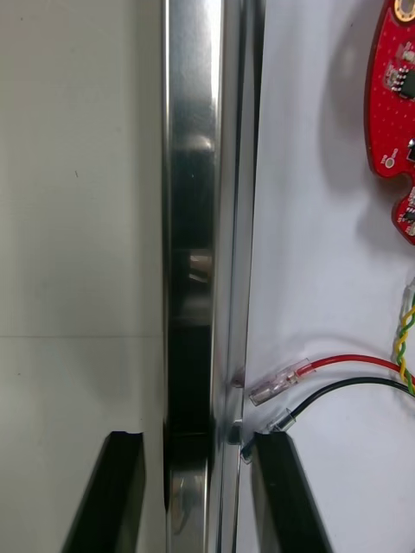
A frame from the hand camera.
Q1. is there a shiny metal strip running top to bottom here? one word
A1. Yes

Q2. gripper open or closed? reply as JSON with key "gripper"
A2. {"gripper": "open"}

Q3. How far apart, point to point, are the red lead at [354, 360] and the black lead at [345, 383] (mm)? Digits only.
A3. 8

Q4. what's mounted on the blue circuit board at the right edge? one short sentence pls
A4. The circuit board is red, not blue, and it has small electronic components on it.

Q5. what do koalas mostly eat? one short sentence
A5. Koalas mostly eat eucalyptus leaves.

